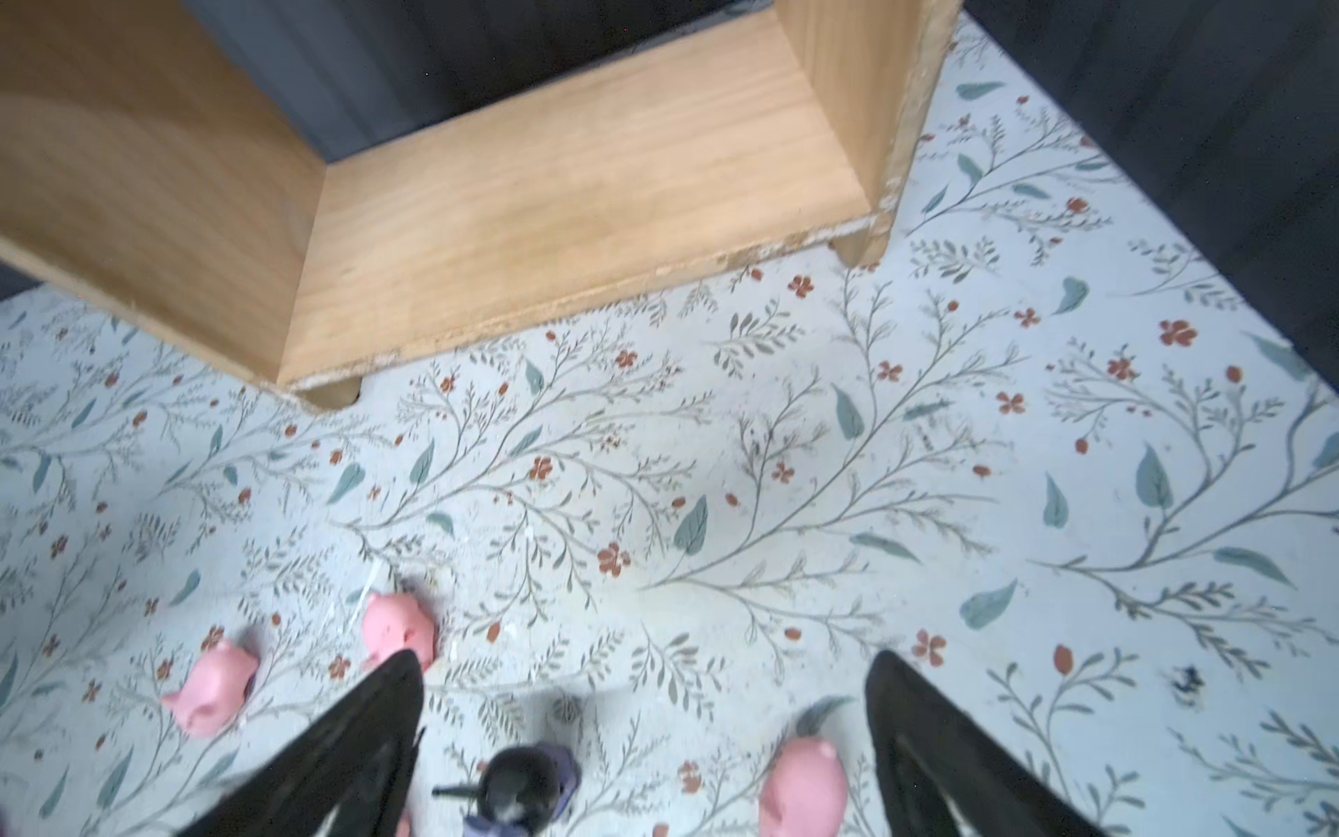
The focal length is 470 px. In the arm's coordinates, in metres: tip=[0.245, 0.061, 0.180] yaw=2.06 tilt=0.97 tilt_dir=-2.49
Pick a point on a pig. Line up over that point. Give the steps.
Pig: at (804, 790)
Spot straight below the gripper: (719, 672)
Gap right in the picture: about 0.034 m
Gap up in the picture: about -0.041 m
Picture right, in the arm's axes = (cos(yaw), sin(yaw)) = (cos(2.06), sin(2.06)) = (-0.470, 0.883)
Picture up, in the arm's axes = (-sin(yaw), cos(yaw)) = (-0.883, -0.470)
Move = gap right * picture right + gap up * picture up = 0.034 * (-0.470, 0.883) + (-0.041) * (-0.883, -0.470) = (0.020, 0.049) m
New position = tip + move = (0.245, 0.061) + (0.020, 0.049) = (0.265, 0.110) m
Distance to move = sqrt(0.020^2 + 0.049^2) = 0.053 m
Already lined up (within 0.02 m)? 0.053 >= 0.02, so no
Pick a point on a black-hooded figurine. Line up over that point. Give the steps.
Black-hooded figurine: at (525, 787)
Spot straight below the gripper: (719, 672)
Gap right in the picture: about -0.083 m
Gap up in the picture: about -0.041 m
Picture right, in the arm's axes = (cos(yaw), sin(yaw)) = (cos(2.06), sin(2.06)) = (-0.470, 0.883)
Picture up, in the arm's axes = (-sin(yaw), cos(yaw)) = (-0.883, -0.470)
Move = gap right * picture right + gap up * picture up = -0.083 * (-0.470, 0.883) + (-0.041) * (-0.883, -0.470) = (0.075, -0.054) m
New position = tip + move = (0.245, 0.061) + (0.075, -0.054) = (0.320, 0.007) m
Distance to move = sqrt(0.075^2 + (-0.054)^2) = 0.092 m
Already lined up (within 0.02 m)? 0.092 >= 0.02, so no
